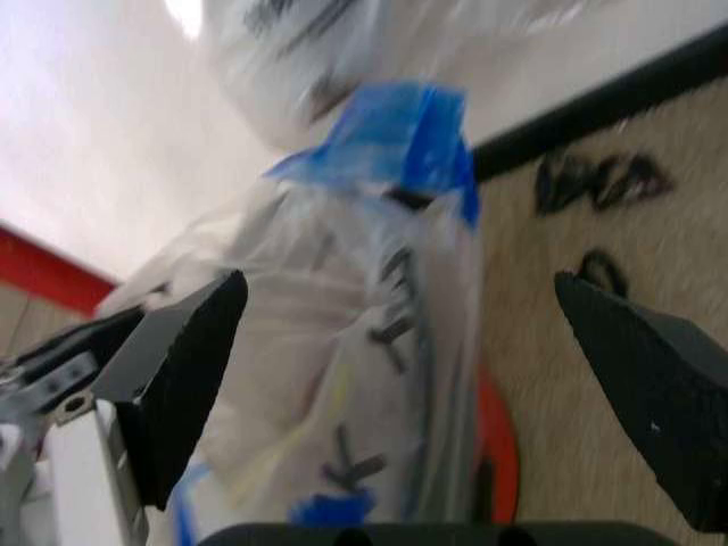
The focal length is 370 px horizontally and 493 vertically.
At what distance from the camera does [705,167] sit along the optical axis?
0.357 metres

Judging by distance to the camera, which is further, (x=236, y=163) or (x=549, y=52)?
(x=236, y=163)

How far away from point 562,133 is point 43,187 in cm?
74.3

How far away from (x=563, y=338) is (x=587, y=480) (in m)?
0.105

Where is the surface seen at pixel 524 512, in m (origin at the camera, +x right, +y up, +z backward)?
(0.160, -0.172, -0.354)

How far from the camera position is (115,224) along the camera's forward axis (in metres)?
0.629

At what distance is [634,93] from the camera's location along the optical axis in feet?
1.269

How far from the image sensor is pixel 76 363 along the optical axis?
196mm

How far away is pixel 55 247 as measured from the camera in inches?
27.40

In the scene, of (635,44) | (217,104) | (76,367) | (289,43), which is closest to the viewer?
(76,367)

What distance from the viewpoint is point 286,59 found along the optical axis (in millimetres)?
300

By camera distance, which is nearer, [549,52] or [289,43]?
[289,43]

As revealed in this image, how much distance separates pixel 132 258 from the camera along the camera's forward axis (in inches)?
27.87

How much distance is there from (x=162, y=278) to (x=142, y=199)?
43.0 centimetres

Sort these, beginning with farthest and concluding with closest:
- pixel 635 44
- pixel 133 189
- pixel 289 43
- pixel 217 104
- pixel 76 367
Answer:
pixel 133 189 > pixel 217 104 > pixel 635 44 > pixel 289 43 > pixel 76 367

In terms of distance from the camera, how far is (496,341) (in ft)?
1.388

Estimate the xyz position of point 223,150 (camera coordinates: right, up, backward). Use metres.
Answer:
(-0.182, 0.126, -0.489)

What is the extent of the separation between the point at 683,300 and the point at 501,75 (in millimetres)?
238

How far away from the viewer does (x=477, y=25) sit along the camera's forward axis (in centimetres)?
30.8

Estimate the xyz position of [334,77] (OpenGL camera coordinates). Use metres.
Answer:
(-0.021, 0.127, -0.313)

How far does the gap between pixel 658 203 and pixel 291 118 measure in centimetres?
37.3

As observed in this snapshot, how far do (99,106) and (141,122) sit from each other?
0.047 meters

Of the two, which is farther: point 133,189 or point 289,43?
point 133,189
